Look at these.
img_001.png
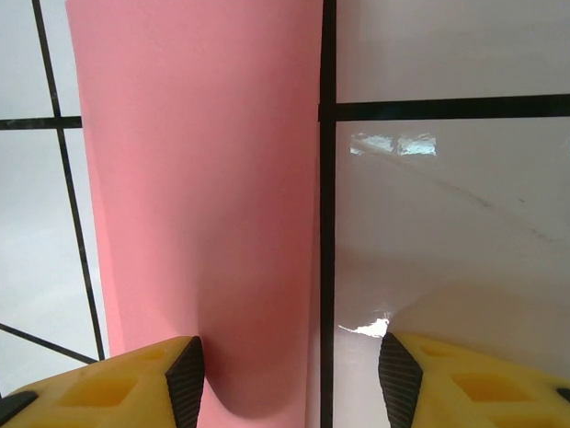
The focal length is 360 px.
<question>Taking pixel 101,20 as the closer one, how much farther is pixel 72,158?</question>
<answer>2.1 centimeters</answer>
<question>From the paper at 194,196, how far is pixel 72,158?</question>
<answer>5.7 centimeters</answer>
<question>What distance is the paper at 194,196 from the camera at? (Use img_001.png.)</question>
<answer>10.4 centimeters</answer>
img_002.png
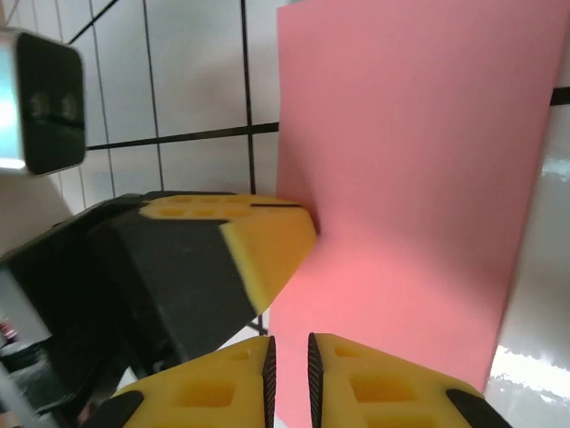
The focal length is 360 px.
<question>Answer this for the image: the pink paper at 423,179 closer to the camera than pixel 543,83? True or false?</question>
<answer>false</answer>
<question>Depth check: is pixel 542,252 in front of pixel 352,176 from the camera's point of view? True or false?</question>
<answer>true</answer>
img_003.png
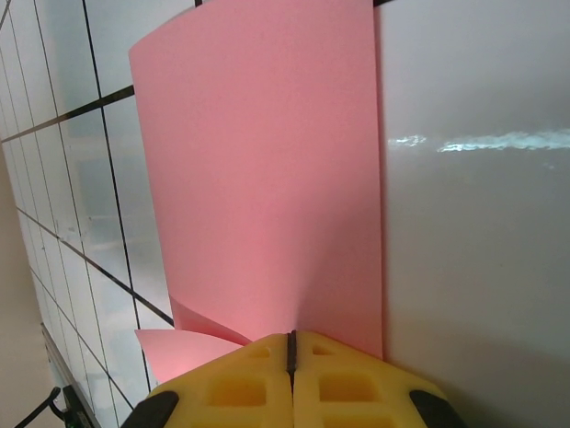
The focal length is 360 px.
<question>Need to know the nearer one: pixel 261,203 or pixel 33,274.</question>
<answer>pixel 261,203</answer>
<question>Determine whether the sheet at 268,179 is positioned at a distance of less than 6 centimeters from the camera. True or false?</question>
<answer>false</answer>
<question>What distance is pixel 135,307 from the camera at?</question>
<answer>20.0 centimeters</answer>
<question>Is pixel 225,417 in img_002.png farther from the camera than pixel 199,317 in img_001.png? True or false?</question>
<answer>false</answer>
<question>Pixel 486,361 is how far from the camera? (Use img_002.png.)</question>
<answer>10.5 centimeters</answer>
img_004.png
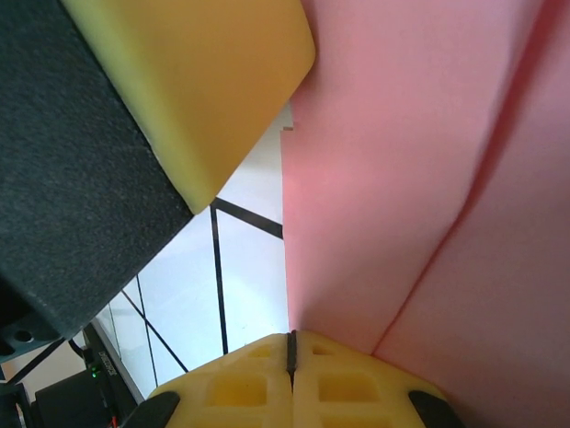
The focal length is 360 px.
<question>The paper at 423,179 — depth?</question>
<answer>5.9 centimeters</answer>
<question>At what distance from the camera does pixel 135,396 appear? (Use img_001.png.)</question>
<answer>6.3 centimeters</answer>
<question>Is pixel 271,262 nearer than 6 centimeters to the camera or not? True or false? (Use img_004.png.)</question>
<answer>false</answer>
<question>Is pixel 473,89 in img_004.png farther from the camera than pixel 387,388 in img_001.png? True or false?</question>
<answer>false</answer>
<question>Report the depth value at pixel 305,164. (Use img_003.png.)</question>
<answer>8.1 centimeters</answer>
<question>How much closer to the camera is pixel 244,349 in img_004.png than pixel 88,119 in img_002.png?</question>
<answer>26.4 centimeters</answer>
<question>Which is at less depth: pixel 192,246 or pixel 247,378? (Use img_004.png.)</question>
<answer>pixel 247,378</answer>
